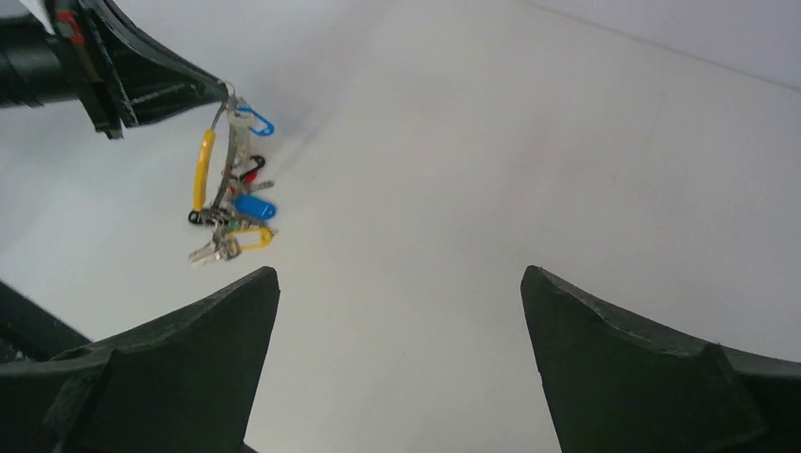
Operator: What's the approach distance from the fingertips to the blue key @ (257,208)? Answer in centimeters. No need to be exact. Leave out the unit.
Robot: 23
Operator: How far do I shift left or right to line up with the blue key @ (257,208)? Answer in centimeters. No need to be exact.
Robot: 16 left
